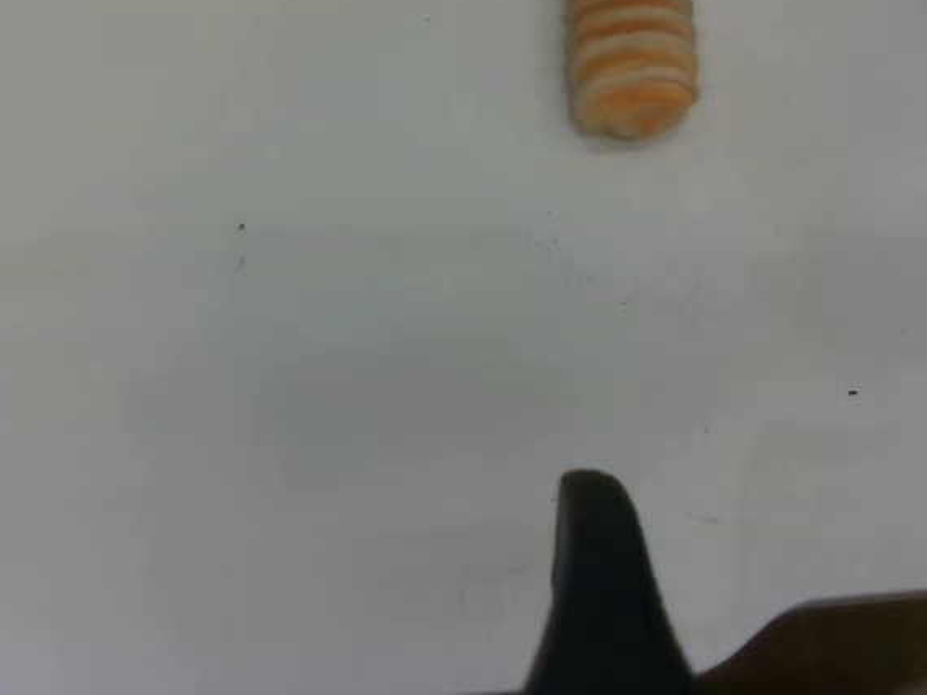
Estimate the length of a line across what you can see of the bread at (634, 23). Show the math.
True size ≈ 6.2 cm
Endpoints: (568, 26), (690, 22)
Size in the image = √((690 − 568)² + (26 − 22)²) = 122 px
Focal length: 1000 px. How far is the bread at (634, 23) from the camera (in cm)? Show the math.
Distance = focal length × true size / size in the image = 1000 × 6.2 / 122 = 50.8 cm
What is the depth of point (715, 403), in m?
0.454
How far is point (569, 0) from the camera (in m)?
0.543
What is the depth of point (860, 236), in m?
0.490
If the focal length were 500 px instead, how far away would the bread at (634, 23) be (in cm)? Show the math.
Distance = focal length × true size / size in the image = 500 × 6.2 / 122 = 25.4 cm
